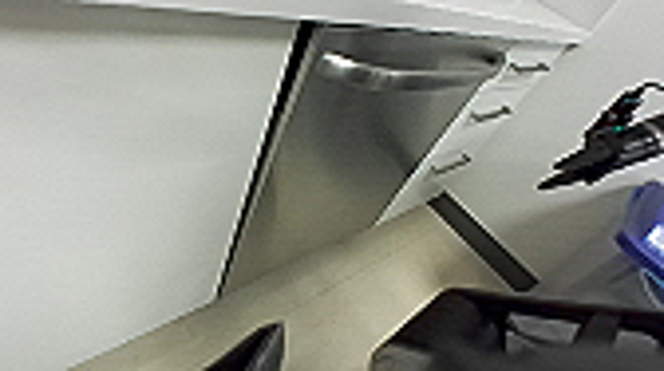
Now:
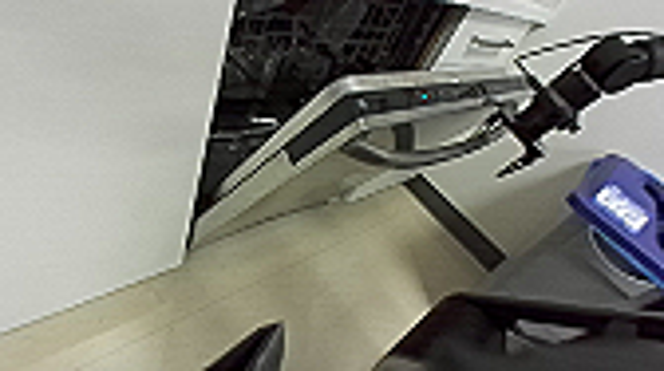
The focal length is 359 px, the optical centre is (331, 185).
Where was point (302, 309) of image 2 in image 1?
[327, 330]
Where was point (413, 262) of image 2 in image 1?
[439, 284]
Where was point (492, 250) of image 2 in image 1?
[523, 273]
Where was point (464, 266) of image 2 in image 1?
[493, 289]
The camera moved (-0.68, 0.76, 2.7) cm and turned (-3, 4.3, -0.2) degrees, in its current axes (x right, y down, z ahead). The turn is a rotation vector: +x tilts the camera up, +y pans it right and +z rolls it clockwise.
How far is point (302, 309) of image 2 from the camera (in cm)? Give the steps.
In image 1: (327, 330)
Lens distortion: small
Corrected for the turn = (327, 330) rotated by (3, -4.3, 0.2) degrees = (300, 309)
Disparity in x = 300 - 302 = -2 px, too small to triangulate
Depth: about 107.4 cm
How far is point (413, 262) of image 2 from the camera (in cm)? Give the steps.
In image 1: (439, 284)
Lens distortion: small
Corrected for the turn = (439, 284) rotated by (3, -4.3, 0.2) degrees = (409, 263)
Disparity in x = 409 - 413 = -4 px, too small to triangulate
Depth: about 138.6 cm
